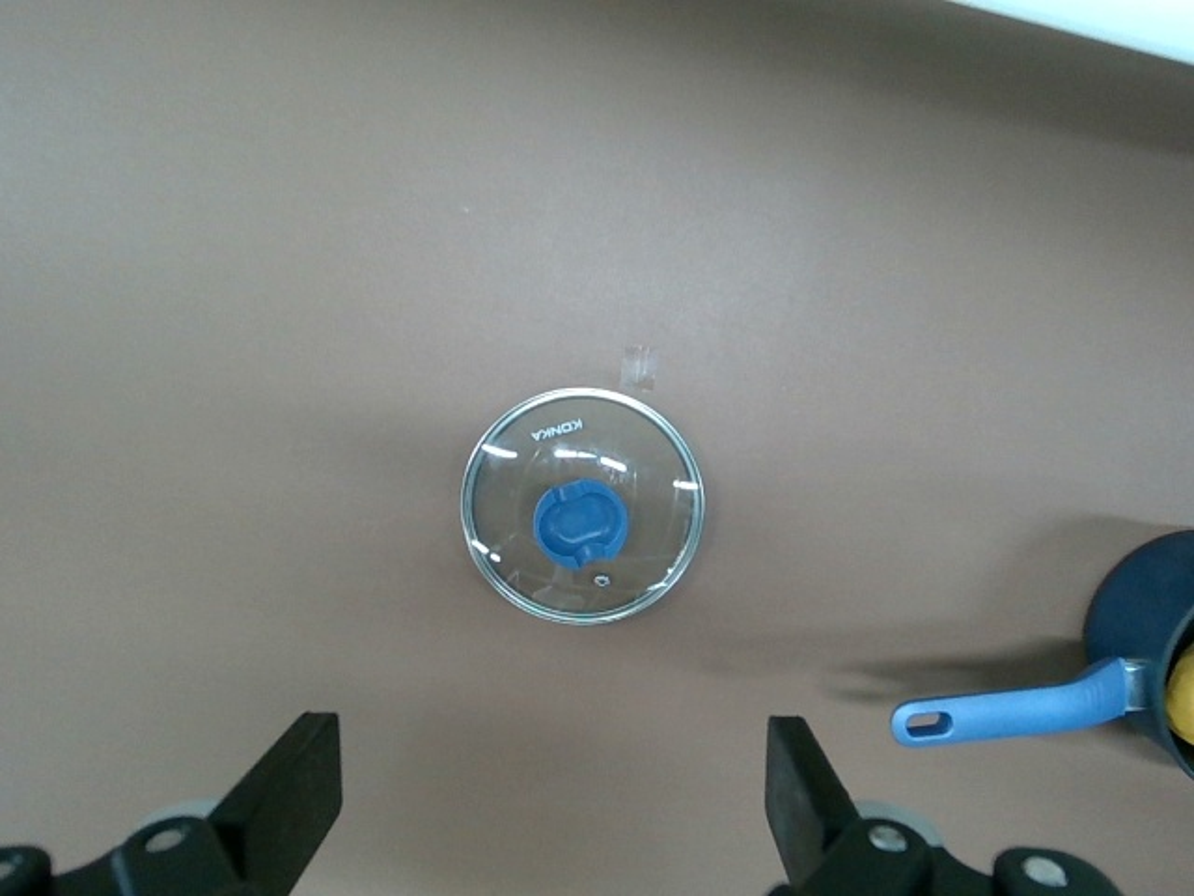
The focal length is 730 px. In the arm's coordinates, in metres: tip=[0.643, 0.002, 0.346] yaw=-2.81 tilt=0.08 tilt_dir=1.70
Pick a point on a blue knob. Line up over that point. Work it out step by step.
Blue knob: pixel (583, 518)
Spot straight below the gripper: (596, 462)
Error right in the image ≈ -0.008 m
Error up in the image ≈ -0.027 m
Image right, in the arm's axes = (cos(yaw), sin(yaw)) = (cos(-2.81), sin(-2.81)) = (-0.946, -0.326)
Image up, in the arm's axes = (-sin(yaw), cos(yaw)) = (0.326, -0.946)
Move = error right × image right + error up × image up = -0.008 × (-0.946, -0.326) + (-0.027) × (0.326, -0.946) = (-0.001, 0.028) m
Target = tip + move = (0.643, 0.002) + (-0.001, 0.028) = (0.642, 0.030) m
Distance to move = √((-0.001)² + 0.028²) = 0.028 m
Lined up before moving (within 0.02 m)? 0.028 ≥ 0.02, so no
